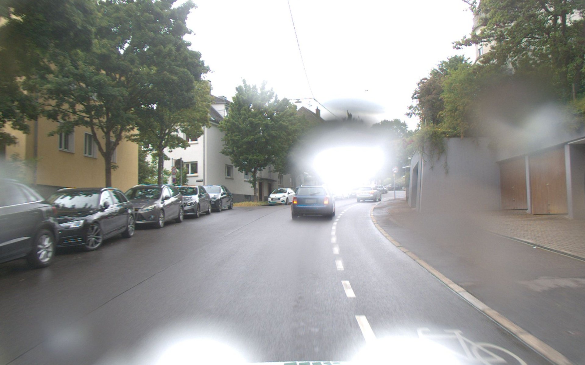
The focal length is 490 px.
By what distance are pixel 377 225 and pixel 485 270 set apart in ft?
30.5

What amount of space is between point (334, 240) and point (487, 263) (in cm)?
474

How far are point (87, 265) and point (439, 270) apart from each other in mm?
6451

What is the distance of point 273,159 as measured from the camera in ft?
153

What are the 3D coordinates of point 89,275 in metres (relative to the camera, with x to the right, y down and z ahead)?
(-3.39, 1.49, 8.02)

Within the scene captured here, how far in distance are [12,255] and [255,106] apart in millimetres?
38173

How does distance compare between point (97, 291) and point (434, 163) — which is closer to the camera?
point (97, 291)

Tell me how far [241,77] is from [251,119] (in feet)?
17.6

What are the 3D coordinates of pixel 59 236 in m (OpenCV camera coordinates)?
(-4.61, 1.05, 9.56)

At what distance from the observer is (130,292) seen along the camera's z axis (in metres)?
6.71

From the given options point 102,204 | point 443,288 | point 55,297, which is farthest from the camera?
point 102,204

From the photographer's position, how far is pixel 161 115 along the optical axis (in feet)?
75.3

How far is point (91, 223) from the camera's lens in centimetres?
1156

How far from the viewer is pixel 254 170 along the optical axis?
44968mm

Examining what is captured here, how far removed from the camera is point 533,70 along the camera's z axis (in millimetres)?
21721

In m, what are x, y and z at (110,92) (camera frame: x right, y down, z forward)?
(-6.27, -2.77, 16.46)

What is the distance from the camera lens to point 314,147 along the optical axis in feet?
169

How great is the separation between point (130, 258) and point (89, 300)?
145 inches

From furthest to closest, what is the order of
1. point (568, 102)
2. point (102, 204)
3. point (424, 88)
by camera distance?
point (424, 88) > point (568, 102) > point (102, 204)

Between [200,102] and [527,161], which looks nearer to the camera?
[527,161]

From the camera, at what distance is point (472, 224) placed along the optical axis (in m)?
16.2

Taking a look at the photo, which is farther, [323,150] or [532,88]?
[323,150]

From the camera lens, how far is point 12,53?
1319 cm
